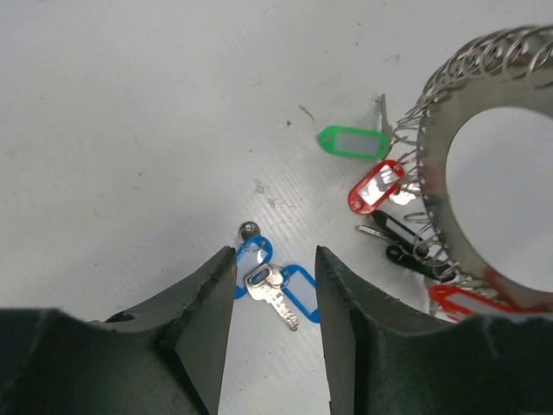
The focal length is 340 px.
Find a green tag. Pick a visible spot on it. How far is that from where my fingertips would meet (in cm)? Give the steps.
Where the fingertips would meet: at (277, 252), depth ≈ 14.9 cm
Green tag: at (348, 142), depth ≈ 25.5 cm
Forward = object depth - fingertip depth = 25.5 - 14.9 = 10.6 cm
Right of the fingertips ≈ 5.4 cm
Down from the fingertips ≈ -7.0 cm
Straight-line distance = √(forward² + right² + down²) = √(10.6² + 5.4² + (-7.0)²) = 13.8 cm
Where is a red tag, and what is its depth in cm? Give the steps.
Location: (378, 183)
Opposite edges: (353, 210), (399, 165)
Span in pixels = √((399 - 353)² + (210 - 165)²) = 64 px
Physical span ≈ 4.9 cm
Depth = focal length · physical span / span in pixels = 340 · 4.9 / 64 = 26.0 cm
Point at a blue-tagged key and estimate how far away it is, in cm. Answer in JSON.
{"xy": [298, 285], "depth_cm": 24.0}
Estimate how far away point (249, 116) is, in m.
0.244
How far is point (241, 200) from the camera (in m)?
0.239
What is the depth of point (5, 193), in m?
0.214
